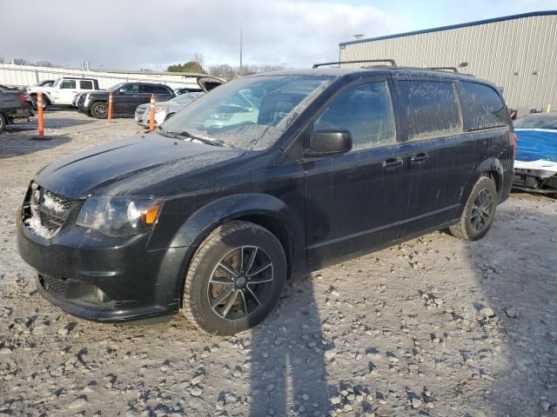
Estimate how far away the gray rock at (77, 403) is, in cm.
228.7
